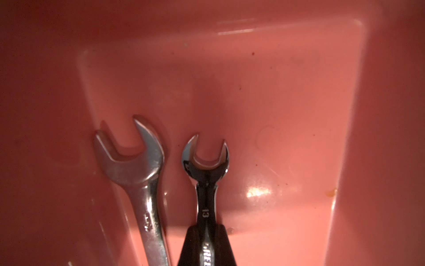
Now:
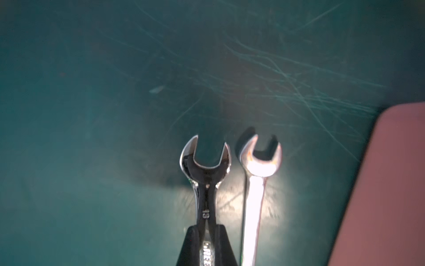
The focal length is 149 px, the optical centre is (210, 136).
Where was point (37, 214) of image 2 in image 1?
out of view
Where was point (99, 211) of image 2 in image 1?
out of view
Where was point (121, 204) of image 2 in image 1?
out of view
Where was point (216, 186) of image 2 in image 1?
moved
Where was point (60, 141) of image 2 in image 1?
out of view
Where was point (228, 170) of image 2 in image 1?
moved
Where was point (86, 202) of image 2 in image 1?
out of view
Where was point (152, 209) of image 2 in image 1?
out of view
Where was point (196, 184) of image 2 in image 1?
moved
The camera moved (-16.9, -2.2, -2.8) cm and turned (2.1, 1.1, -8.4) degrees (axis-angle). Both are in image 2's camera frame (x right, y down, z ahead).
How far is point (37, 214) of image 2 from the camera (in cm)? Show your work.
In image 1: out of view, so can't triangulate
Estimated depth ≈ 12.6 cm
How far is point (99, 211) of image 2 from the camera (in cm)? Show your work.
In image 1: out of view, so can't triangulate
Estimated depth ≈ 12.4 cm
